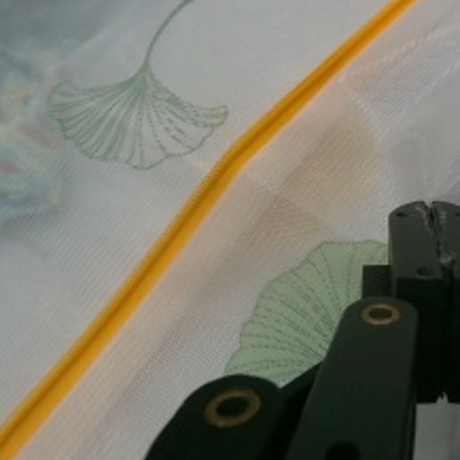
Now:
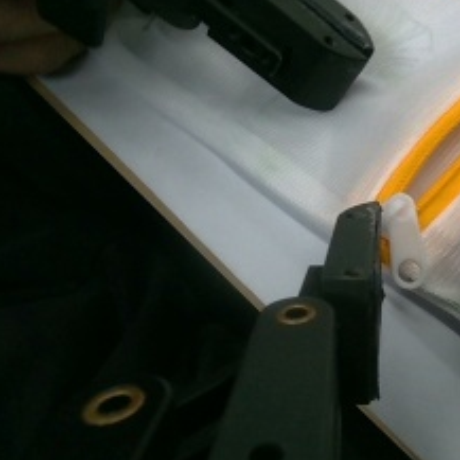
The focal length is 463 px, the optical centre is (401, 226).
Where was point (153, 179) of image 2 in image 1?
out of view
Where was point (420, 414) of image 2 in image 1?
out of view
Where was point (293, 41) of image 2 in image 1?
moved
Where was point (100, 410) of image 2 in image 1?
on the gripper
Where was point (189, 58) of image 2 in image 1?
out of view
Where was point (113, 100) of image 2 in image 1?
out of view
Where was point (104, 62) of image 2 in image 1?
out of view
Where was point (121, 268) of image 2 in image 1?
out of view
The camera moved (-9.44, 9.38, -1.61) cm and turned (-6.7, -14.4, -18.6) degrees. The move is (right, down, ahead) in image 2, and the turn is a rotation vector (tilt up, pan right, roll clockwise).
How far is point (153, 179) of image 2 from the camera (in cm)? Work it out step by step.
Same point in image 1: out of view, so can't triangulate
Depth by eye: about 14.6 cm
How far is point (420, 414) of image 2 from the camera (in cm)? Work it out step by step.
Same point in image 1: out of view, so can't triangulate
Depth by eye: about 10.5 cm
